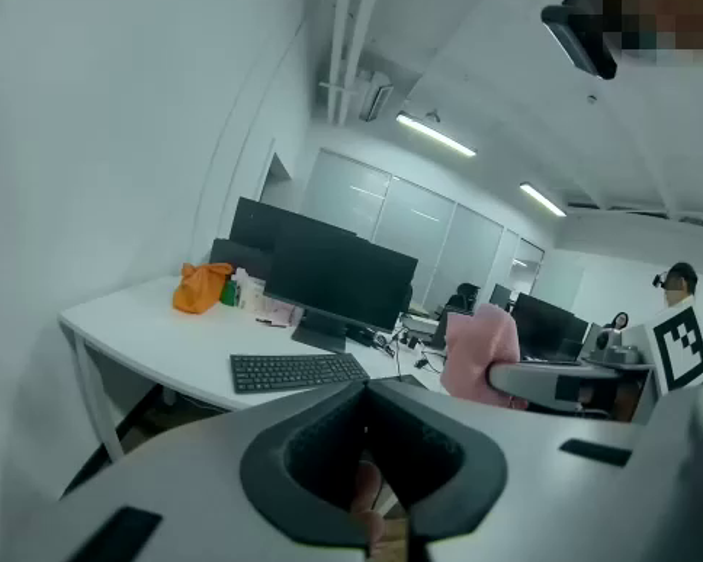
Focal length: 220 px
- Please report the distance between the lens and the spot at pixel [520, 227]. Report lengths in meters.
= 3.66
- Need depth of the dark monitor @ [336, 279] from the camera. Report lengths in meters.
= 0.83
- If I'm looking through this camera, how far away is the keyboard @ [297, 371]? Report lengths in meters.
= 0.60
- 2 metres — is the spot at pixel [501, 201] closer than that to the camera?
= Nope
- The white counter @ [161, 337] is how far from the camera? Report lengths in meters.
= 0.51
